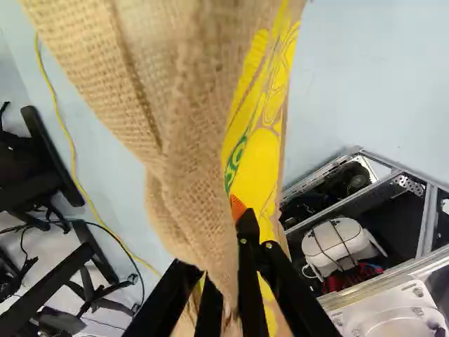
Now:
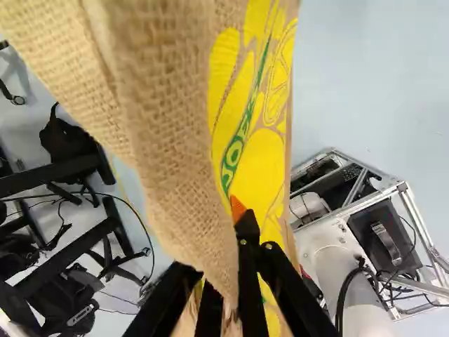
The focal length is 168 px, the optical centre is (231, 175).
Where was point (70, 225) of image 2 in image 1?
[36, 258]
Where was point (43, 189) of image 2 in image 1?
[4, 215]
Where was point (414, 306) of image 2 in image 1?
out of view
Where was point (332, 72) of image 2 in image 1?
[354, 46]
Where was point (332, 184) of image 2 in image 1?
[372, 203]
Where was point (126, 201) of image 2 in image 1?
[100, 224]
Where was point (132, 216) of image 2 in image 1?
[111, 240]
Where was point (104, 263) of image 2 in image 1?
[84, 296]
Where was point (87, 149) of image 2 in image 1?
[41, 166]
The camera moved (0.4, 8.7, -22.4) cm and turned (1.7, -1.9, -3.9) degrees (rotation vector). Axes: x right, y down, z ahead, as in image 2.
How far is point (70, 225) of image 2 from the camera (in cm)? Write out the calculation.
In image 1: (36, 258)
Lens distortion: too large to triangulate
Depth ~ 118.2 cm
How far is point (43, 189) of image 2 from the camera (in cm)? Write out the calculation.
In image 1: (4, 215)
Lens distortion: too large to triangulate
Depth ~ 143.8 cm
